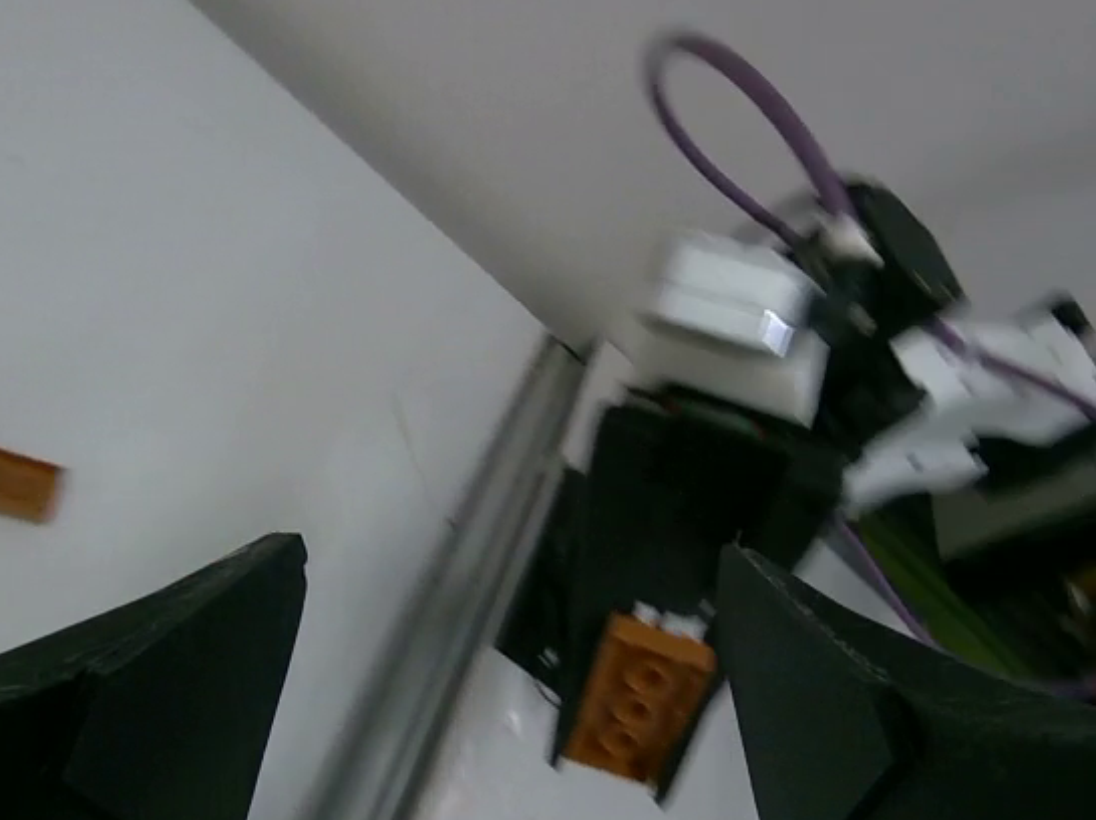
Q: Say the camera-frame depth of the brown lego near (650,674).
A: 25.5 cm
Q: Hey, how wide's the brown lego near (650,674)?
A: 3.5 cm
